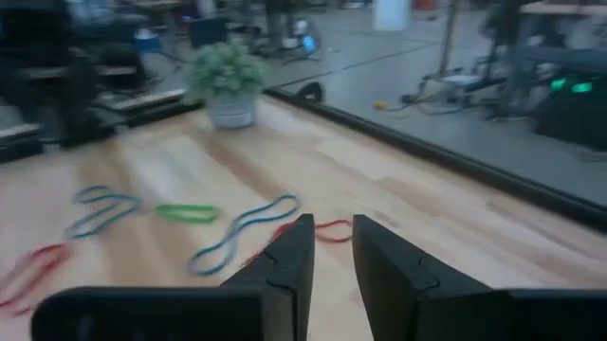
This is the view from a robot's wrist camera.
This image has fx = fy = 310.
distance camera the surface at (531, 184)
Answer:
0.36 m.
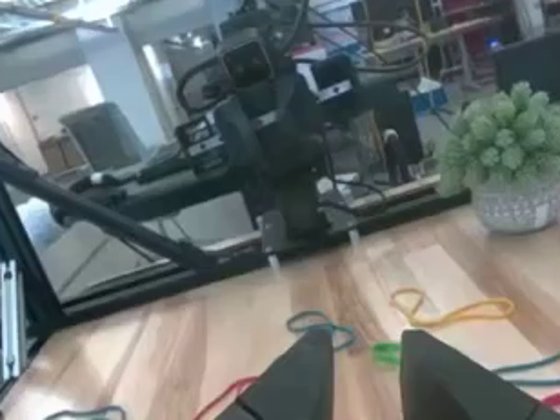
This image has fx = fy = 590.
distance camera the surface at (44, 75)
Answer:
3.83 m.
